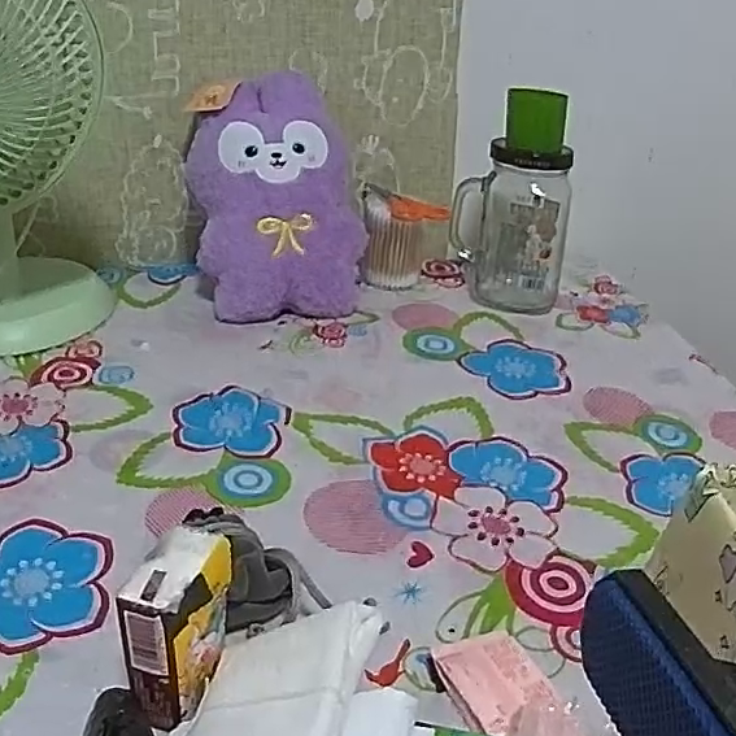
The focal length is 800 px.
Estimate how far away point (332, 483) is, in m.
0.454
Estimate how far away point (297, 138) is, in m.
0.662
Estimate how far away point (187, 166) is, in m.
0.675
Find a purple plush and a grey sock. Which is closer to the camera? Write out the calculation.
Purple plush: pixel (275, 209), depth ≈ 63.7 cm
Grey sock: pixel (262, 573), depth ≈ 34.2 cm
Depths: 34.2 < 63.7
Closer to the camera: grey sock
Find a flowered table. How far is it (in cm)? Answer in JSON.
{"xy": [35, 417], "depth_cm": 52.0}
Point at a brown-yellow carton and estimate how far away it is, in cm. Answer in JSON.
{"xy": [171, 618], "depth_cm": 26.8}
